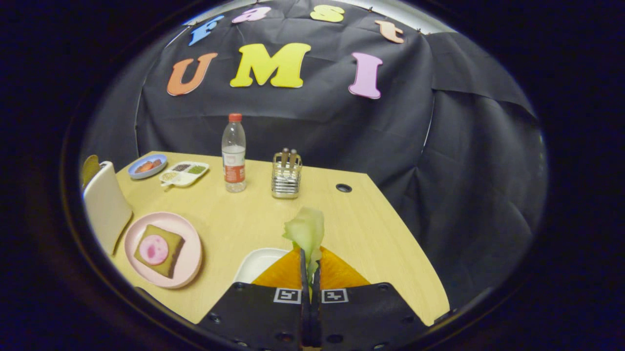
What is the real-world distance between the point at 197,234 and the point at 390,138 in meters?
0.902

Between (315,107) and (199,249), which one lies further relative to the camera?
(315,107)

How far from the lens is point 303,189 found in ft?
1.620

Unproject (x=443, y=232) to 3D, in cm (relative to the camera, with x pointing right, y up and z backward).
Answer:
(61.8, -29.8, -53.0)

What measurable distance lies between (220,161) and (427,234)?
1.086 m

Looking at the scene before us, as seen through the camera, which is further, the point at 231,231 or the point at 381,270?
the point at 231,231

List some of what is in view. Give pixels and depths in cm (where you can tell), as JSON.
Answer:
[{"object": "pale green leafy greens", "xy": [306, 231]}, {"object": "white tray", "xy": [256, 263], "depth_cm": 22.1}, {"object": "bread", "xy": [159, 250]}]

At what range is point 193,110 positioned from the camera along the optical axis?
54.1 cm

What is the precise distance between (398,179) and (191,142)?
1209 millimetres

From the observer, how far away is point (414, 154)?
0.759 metres

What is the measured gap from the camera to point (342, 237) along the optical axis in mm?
326

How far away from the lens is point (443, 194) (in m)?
0.581

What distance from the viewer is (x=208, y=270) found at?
173mm

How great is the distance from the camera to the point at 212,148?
2.192ft

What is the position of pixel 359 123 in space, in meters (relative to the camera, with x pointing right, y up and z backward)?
(0.212, 0.325, -0.729)

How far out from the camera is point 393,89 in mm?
616

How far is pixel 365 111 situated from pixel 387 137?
0.200m

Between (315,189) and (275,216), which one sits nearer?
(275,216)
